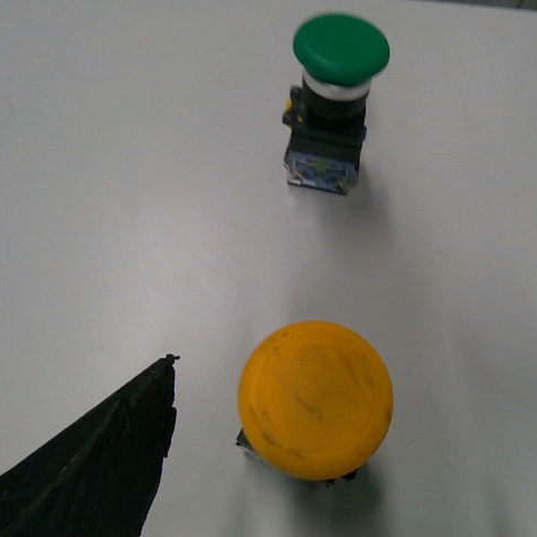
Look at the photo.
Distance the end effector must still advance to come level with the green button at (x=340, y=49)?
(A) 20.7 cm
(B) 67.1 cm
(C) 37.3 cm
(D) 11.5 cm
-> (D) 11.5 cm
